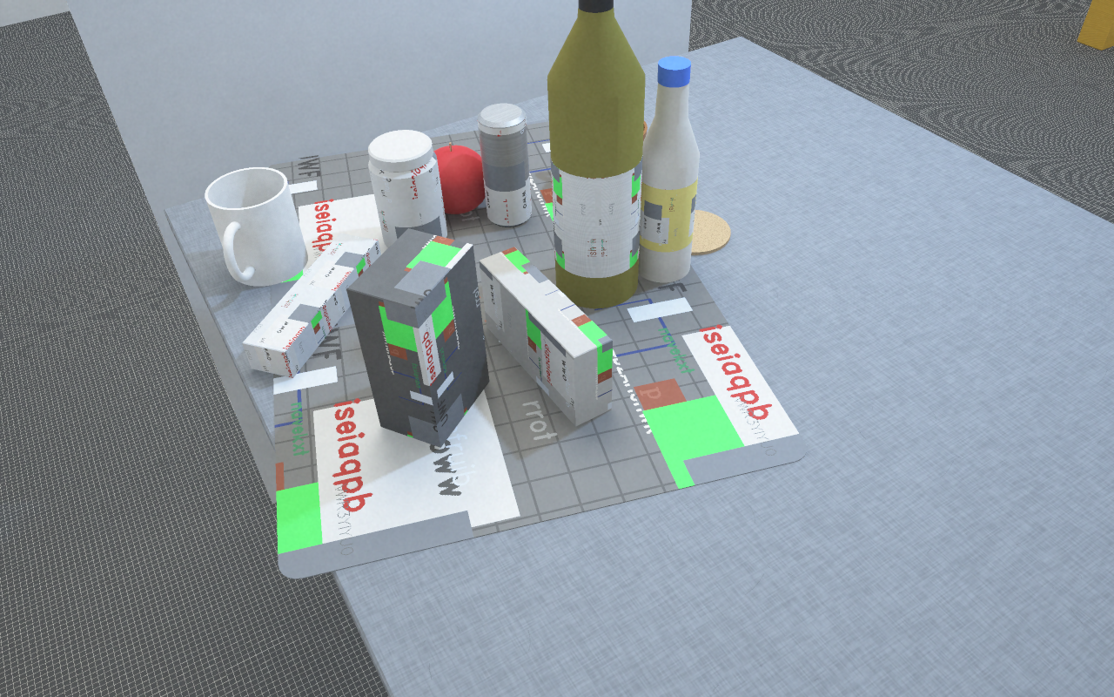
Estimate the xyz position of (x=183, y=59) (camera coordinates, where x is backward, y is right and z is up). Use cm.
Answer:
(-111.9, -48.6, 37.5)

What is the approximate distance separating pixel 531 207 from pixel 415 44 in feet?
1.386

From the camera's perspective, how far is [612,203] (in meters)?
0.811

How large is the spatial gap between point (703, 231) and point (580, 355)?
335 millimetres

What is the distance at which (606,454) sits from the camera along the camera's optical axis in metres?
0.747

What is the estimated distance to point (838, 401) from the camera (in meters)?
0.786

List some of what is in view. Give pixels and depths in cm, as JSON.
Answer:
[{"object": "box", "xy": [547, 335], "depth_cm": 74.5}]

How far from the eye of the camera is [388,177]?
0.904m

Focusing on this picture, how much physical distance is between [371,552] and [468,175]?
0.474 metres

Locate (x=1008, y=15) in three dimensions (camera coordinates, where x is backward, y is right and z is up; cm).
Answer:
(-327.3, 171.7, 126.6)

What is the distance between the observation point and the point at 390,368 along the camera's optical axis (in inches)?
28.16

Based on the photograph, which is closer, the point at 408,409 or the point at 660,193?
the point at 408,409

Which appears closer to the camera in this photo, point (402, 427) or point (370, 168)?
point (402, 427)

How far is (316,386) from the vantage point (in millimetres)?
822

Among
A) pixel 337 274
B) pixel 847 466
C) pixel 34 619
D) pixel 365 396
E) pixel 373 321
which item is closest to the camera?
pixel 373 321

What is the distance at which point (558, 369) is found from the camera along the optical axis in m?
0.754

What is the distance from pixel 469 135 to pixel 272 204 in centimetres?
36.6

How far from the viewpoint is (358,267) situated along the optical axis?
91.0cm
